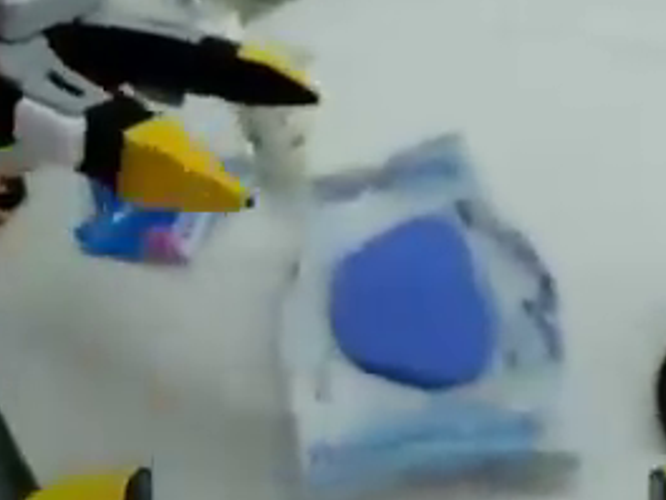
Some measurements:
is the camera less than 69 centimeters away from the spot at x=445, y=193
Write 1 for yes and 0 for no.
1
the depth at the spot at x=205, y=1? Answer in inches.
15 inches
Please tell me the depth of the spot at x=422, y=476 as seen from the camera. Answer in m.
0.19 meters
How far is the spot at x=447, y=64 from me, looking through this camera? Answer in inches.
19 inches
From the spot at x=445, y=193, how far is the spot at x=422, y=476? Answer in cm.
17 centimeters
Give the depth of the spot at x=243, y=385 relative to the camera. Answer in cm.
26 centimeters
